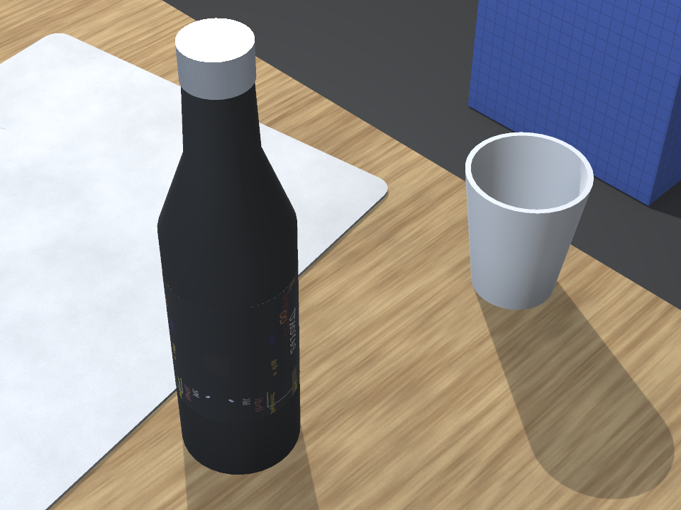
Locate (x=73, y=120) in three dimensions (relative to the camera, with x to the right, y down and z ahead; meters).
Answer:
(-0.175, -0.088, 0.804)

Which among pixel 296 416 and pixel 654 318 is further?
pixel 654 318

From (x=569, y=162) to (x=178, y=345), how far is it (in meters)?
0.243

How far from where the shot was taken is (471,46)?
2.272 metres

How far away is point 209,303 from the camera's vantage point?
20.45 inches

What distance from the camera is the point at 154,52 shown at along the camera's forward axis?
0.866m

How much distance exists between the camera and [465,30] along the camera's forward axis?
2312mm

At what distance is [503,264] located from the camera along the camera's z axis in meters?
0.658

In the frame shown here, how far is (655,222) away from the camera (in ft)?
6.295

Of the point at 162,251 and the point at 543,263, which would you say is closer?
the point at 162,251

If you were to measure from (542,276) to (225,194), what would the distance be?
23.5 cm

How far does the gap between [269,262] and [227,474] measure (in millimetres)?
139

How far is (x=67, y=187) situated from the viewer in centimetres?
75.4

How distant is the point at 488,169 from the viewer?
67.4cm

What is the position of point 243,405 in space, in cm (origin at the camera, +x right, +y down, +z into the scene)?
(-4.5, 6.9, 56.5)

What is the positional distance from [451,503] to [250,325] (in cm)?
14.1
